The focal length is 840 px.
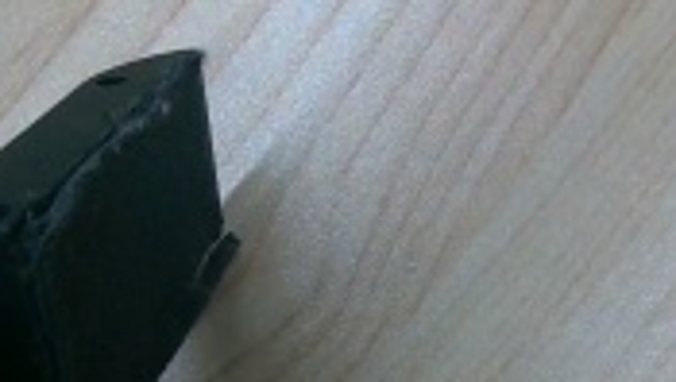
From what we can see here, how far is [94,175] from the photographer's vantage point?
0.074 meters

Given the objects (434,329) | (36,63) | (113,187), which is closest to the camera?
(113,187)

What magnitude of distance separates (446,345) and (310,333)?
0.051 feet

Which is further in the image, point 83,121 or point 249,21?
point 249,21

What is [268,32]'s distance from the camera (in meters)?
0.114

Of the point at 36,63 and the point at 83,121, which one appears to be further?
the point at 36,63

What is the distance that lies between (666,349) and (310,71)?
56mm

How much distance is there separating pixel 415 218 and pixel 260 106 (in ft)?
0.082

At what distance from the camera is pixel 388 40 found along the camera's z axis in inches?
4.35

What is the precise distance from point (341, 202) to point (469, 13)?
0.031 metres

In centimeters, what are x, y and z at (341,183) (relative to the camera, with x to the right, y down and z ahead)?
(0.1, -0.1, 10.5)

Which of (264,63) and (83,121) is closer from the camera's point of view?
(83,121)

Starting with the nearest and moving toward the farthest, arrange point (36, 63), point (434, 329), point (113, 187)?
point (113, 187)
point (434, 329)
point (36, 63)

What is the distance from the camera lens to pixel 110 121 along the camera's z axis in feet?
0.259

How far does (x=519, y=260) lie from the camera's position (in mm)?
98

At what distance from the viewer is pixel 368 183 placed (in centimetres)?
10.4

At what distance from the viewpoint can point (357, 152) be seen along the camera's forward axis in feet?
0.347

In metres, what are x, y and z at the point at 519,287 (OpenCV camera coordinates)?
(0.021, 0.011, 0.097)

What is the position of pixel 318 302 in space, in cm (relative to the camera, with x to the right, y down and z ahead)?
(-0.2, 1.3, 10.0)

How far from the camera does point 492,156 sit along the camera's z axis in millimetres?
103

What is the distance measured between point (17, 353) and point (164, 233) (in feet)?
0.065

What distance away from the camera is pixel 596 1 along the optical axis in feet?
0.354
